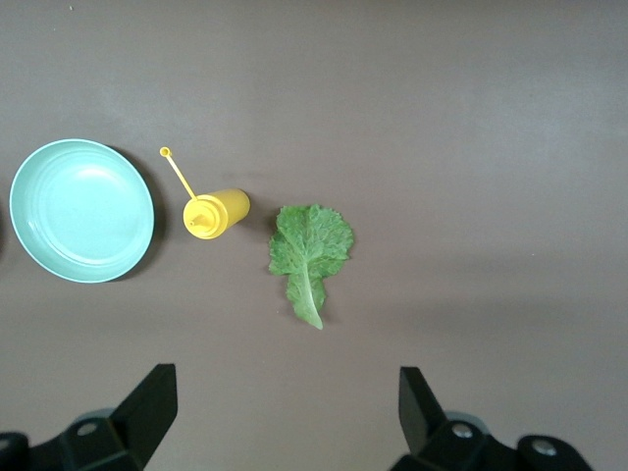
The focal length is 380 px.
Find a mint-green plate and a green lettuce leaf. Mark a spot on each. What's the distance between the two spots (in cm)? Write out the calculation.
Mint-green plate: at (81, 203), depth: about 53.4 cm
Green lettuce leaf: at (312, 239), depth: about 52.7 cm
Offset across the image: about 33.1 cm
Depth offset = 53.4 - 52.7 = 0.7 cm
Total distance = sqrt(offset across the image^2 + depth offset^2) = sqrt(33.1^2 + 0.7^2) = 33.1 cm
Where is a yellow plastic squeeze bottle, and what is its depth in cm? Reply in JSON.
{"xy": [212, 213], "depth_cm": 38.8}
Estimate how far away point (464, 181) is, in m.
0.527
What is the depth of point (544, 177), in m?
0.524
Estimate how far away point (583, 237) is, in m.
0.537
